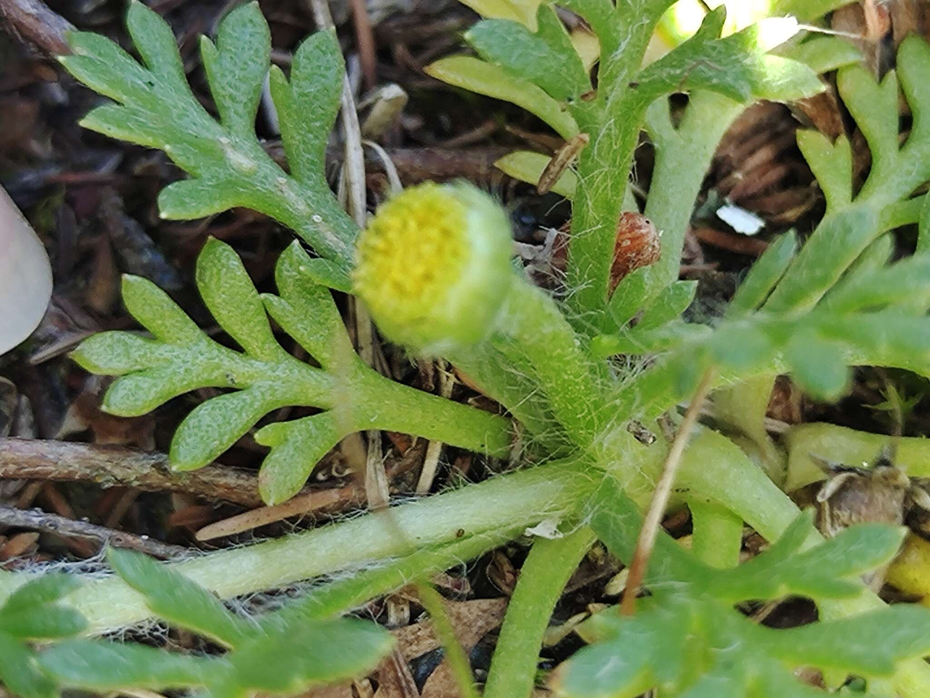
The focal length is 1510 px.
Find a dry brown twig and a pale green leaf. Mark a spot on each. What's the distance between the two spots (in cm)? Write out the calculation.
Dry brown twig: pixel (661, 499), depth ≈ 9.4 cm
Pale green leaf: pixel (502, 89), depth ≈ 11.3 cm
Difference across the image ≈ 3.0 cm
Depth difference = 11.3 − 9.4 = 1.9 cm
Straight-line distance = √(difference across the image² + depth difference²) = √(3.0² + 1.9²) = 3.6 cm
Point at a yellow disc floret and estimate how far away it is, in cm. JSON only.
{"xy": [435, 266], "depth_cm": 8.1}
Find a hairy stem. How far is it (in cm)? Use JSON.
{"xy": [682, 171], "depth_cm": 11.2}
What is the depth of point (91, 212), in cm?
11.8
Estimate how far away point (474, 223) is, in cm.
8.1
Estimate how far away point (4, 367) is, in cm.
11.6
